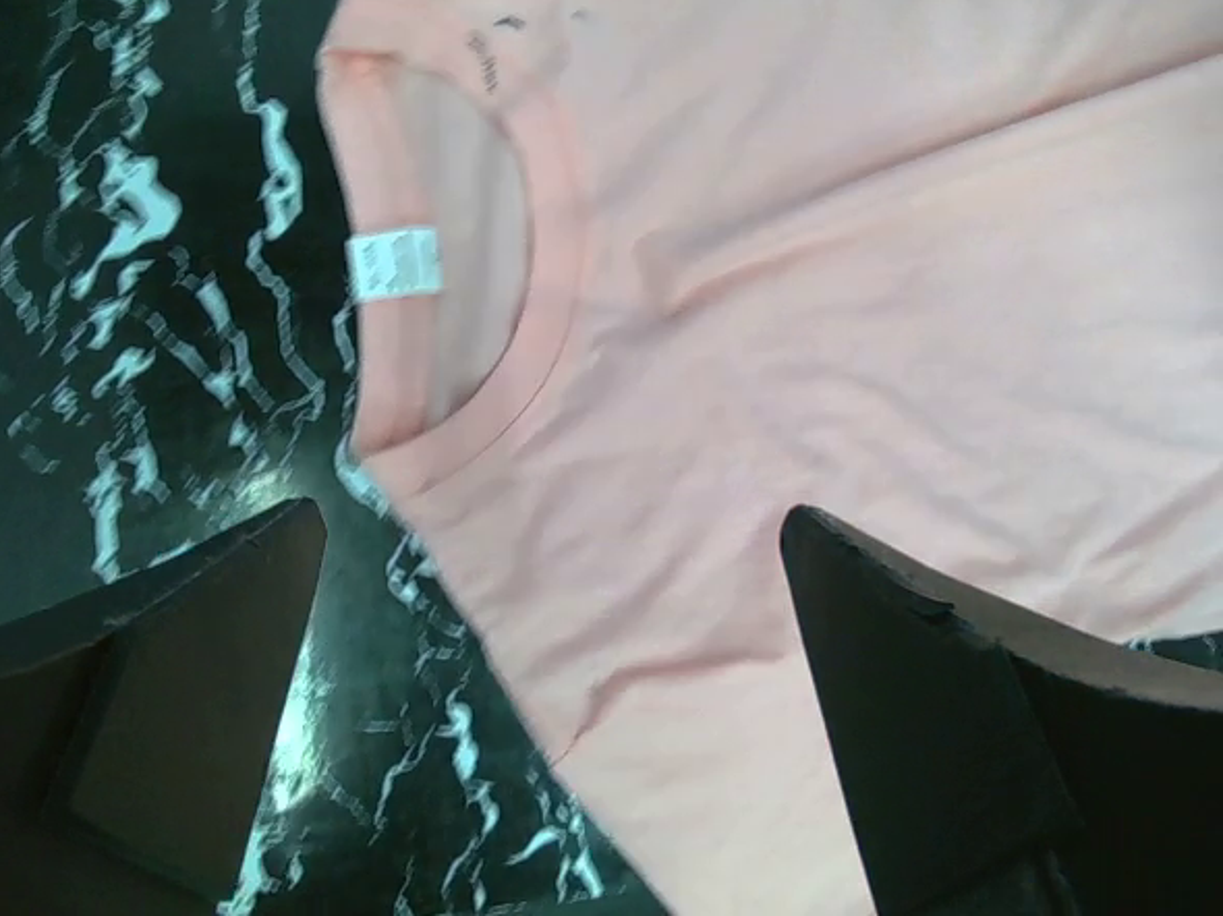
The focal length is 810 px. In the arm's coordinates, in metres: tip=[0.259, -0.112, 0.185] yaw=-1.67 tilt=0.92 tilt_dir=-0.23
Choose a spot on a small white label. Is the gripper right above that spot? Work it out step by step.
Small white label: pixel (390, 264)
Spot straight below the gripper: (485, 492)
Gap right in the image ~ -0.038 m
Gap up in the image ~ 0.089 m
Image right, in the arm's axes = (cos(yaw), sin(yaw)) = (cos(-1.67), sin(-1.67)) = (-0.099, -0.995)
Image up, in the arm's axes = (-sin(yaw), cos(yaw)) = (0.995, -0.099)
Move = gap right * image right + gap up * image up = -0.038 * (-0.099, -0.995) + 0.089 * (0.995, -0.099) = (0.092, 0.029) m
Goal = tip + move = (0.259, -0.112) + (0.092, 0.029) = (0.351, -0.083) m
Distance to move = sqrt(0.092**2 + 0.029**2) = 0.096 m
Lined up (within 0.02 m)? 0.096 >= 0.02, so no
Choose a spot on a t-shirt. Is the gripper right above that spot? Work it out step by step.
T-shirt: pixel (751, 220)
Spot straight below the gripper: (485, 492)
Gap right in the image ~ 0.110 m
Gap up in the image ~ 0.114 m
Image right, in the arm's axes = (cos(yaw), sin(yaw)) = (cos(-1.67), sin(-1.67)) = (-0.099, -0.995)
Image up, in the arm's axes = (-sin(yaw), cos(yaw)) = (0.995, -0.099)
Move = gap right * image right + gap up * image up = 0.110 * (-0.099, -0.995) + 0.114 * (0.995, -0.099) = (0.103, -0.121) m
Goal = tip + move = (0.259, -0.112) + (0.103, -0.121) = (0.362, -0.233) m
Distance to move = sqrt(0.103**2 + (-0.121)**2) = 0.159 m
Lined up (within 0.02 m)? 0.159 >= 0.02, so no
